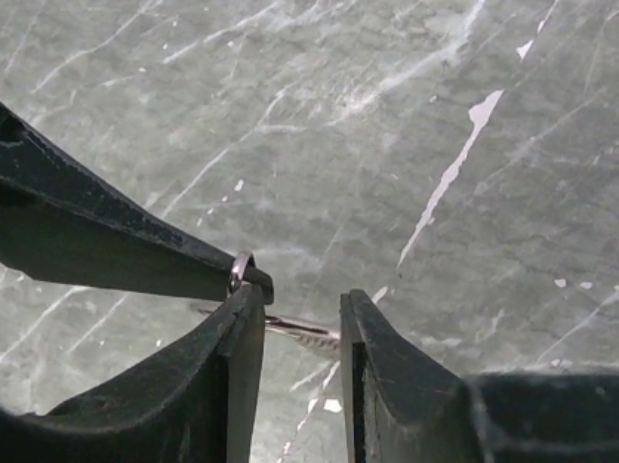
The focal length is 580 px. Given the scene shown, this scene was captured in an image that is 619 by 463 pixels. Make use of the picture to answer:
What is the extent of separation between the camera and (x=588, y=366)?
24.9 centimetres

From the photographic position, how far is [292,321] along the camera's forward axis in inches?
11.66

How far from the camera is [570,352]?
252 mm

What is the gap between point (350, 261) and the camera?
0.296 m

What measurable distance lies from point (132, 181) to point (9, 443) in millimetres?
330

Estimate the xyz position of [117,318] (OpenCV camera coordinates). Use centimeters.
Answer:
(-11.0, 5.0, 33.7)

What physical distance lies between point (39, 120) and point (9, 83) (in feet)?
0.145

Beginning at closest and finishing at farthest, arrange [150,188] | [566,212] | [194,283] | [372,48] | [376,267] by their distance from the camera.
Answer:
[194,283], [566,212], [376,267], [372,48], [150,188]

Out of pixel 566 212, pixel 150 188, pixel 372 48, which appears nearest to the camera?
pixel 566 212

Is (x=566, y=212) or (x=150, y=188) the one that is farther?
(x=150, y=188)

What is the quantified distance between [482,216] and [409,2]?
4.96 inches

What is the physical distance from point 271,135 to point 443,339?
144mm

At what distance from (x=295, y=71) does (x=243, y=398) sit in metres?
0.242

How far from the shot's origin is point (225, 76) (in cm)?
34.4

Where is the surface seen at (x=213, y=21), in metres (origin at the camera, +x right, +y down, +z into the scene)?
(-0.058, -0.129, 0.356)

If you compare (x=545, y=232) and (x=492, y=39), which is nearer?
(x=545, y=232)

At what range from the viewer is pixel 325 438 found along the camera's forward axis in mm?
282

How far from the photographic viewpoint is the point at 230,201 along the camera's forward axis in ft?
1.071

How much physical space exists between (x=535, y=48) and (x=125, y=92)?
0.243 metres

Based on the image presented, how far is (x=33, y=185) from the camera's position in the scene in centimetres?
12.2

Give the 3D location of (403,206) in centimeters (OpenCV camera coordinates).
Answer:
(4.7, -1.3, 29.2)

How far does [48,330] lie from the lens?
353 millimetres

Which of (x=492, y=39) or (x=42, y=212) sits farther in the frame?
(x=492, y=39)
